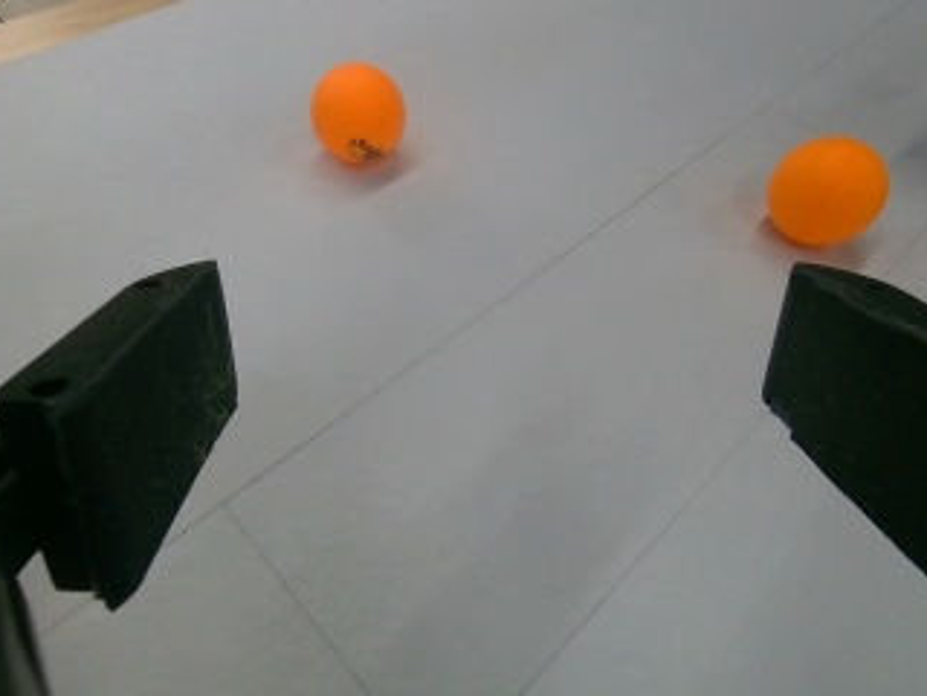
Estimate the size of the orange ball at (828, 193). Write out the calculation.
Real span ≈ 3.9 cm
Edge pixels: (828, 137), (828, 245)
Span in pixels = 245 - 137 = 108 px
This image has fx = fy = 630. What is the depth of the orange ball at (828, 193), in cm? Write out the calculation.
Depth = focal length * real span / span in pixels = 630 * 3.9 / 108 = 22.8 cm
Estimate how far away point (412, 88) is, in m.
0.317
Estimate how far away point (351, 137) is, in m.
0.255
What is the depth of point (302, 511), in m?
0.178
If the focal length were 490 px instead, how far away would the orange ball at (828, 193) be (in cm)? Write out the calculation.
Depth = focal length * real span / span in pixels = 490 * 3.9 / 108 = 17.7 cm
